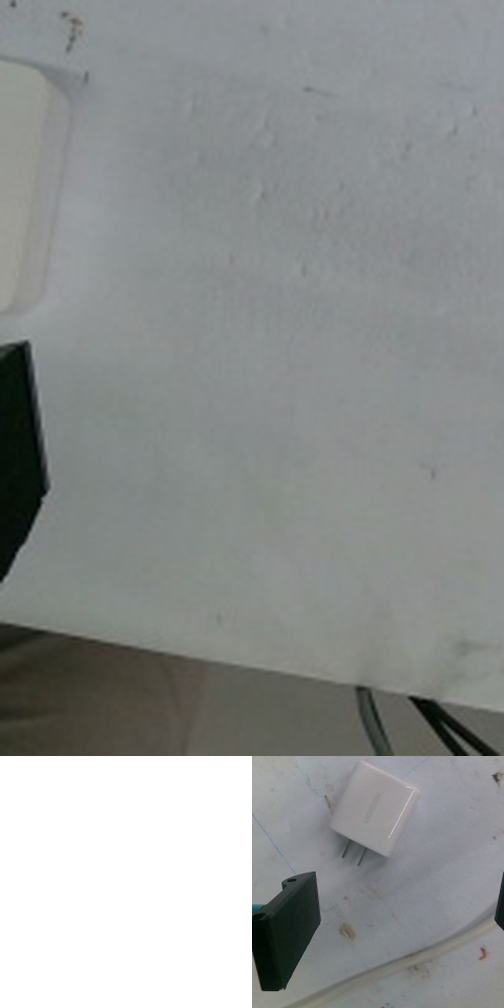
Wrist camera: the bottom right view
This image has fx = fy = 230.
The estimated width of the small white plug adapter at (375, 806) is 0.046 m.
